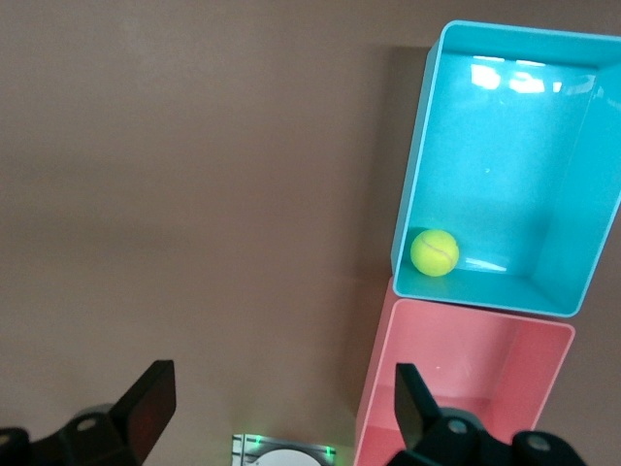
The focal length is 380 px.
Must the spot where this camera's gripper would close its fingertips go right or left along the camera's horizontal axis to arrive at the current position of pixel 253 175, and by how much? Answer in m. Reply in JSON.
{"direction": "left", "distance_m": 0.075}

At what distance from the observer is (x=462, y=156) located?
0.52 metres

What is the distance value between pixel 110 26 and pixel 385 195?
43.8 centimetres

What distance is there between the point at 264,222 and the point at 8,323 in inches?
19.71

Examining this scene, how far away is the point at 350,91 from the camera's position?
50.2 centimetres

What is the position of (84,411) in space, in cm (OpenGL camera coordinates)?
(-43.2, -33.5, -70.4)

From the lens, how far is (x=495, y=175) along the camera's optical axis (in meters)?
0.53

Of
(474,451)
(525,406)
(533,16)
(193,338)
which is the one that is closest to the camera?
(474,451)

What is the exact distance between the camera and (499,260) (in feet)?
1.85

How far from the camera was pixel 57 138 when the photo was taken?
0.55 meters

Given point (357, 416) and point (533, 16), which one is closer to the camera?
point (533, 16)

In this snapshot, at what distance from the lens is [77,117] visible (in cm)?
53.6

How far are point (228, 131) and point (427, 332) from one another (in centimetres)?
43.6

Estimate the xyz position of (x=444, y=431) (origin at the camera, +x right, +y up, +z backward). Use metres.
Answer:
(0.036, -0.054, -0.102)

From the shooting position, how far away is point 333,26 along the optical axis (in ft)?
1.57

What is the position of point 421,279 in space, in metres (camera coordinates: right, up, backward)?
(0.152, -0.062, -0.527)

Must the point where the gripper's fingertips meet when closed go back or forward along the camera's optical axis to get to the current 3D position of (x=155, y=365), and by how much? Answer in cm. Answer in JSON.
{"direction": "back", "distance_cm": 1.9}

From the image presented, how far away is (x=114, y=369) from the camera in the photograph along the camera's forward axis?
0.67 metres

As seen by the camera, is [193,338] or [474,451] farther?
[193,338]

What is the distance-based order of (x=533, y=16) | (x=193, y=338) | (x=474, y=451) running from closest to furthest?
(x=474, y=451)
(x=533, y=16)
(x=193, y=338)

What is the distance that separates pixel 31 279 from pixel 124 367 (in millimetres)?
216

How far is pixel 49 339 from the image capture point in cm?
65.8

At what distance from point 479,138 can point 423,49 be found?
14.1cm

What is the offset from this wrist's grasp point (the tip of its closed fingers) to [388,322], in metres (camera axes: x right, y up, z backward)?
(0.111, -0.057, -0.333)

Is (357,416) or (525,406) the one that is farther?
(357,416)

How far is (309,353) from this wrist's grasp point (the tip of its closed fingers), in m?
0.49

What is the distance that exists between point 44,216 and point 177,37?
34.8 centimetres
